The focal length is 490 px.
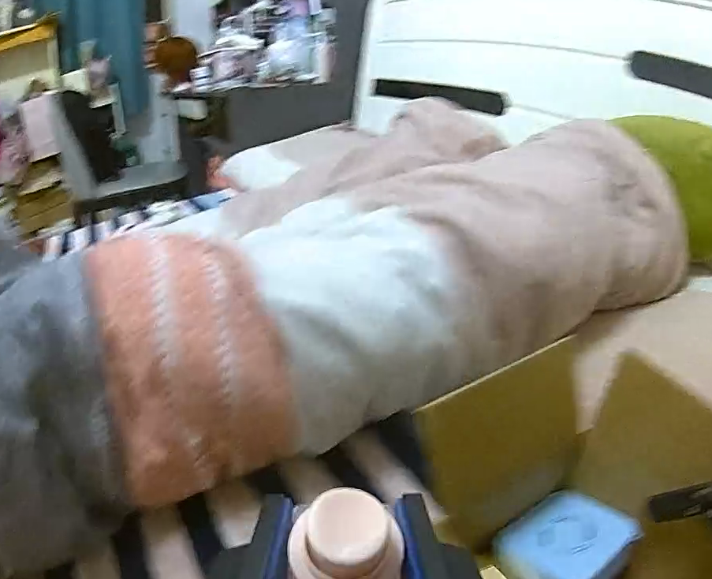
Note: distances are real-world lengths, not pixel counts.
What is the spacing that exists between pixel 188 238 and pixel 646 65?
786mm

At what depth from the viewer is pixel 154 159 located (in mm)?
2596

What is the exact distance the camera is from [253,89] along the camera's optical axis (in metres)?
1.320

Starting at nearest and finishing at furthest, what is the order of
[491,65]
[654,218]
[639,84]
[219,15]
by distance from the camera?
1. [654,218]
2. [639,84]
3. [491,65]
4. [219,15]

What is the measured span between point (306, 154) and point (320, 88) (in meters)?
0.361

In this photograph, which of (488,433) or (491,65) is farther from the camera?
(491,65)

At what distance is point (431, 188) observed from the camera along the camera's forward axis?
470 millimetres

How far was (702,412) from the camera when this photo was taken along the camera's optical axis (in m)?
0.235

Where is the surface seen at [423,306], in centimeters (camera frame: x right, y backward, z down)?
(5.1, -37.2, 1.2)

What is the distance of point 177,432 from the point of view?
32.2 cm

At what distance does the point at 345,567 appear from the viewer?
8.7cm

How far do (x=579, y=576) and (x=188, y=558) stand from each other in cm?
29.6

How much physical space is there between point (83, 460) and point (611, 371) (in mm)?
475

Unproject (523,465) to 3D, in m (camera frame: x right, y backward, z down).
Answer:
(0.108, -0.282, 0.109)

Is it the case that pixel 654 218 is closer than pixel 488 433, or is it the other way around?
pixel 488 433

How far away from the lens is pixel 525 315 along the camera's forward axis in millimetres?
421

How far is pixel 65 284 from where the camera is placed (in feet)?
1.013

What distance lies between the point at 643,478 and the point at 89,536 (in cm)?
42.1

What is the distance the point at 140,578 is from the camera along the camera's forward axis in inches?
12.03

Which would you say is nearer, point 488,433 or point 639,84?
point 488,433

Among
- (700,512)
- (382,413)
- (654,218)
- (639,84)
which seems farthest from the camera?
(639,84)

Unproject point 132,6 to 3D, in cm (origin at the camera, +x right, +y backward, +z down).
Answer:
(-117.8, -214.3, -162.5)

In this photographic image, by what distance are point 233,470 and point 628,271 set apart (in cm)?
46.8
